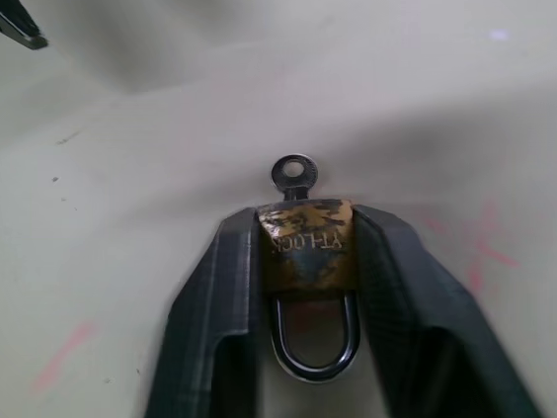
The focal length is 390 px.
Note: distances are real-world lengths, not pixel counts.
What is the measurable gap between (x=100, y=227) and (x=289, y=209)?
0.173 feet

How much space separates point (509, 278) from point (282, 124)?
0.239ft

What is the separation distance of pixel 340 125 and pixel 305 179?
2.2 cm

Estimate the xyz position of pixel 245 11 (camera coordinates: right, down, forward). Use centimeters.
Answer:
(-1.1, -6.9, 13.3)

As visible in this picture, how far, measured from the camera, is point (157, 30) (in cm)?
12.9

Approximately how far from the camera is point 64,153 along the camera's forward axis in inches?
4.48

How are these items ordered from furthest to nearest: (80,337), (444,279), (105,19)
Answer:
(105,19), (80,337), (444,279)

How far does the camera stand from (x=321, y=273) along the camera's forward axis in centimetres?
8.6

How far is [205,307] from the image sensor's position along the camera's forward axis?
0.212ft

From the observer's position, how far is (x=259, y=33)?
130 millimetres

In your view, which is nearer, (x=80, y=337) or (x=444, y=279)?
(x=444, y=279)

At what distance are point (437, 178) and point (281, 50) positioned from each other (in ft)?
0.210

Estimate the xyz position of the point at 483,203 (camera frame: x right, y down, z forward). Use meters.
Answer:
(0.055, -0.002, 0.105)

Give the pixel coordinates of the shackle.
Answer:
(313,337)

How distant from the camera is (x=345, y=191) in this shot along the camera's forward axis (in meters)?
0.108

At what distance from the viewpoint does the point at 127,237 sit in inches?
4.07

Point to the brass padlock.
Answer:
(307,244)

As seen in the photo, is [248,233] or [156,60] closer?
[248,233]

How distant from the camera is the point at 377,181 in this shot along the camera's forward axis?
0.109m
